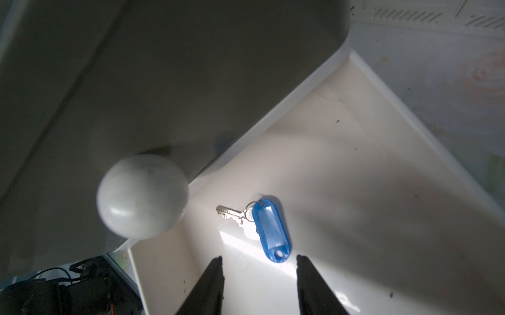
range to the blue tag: 14.4 cm
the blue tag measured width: 2.1 cm
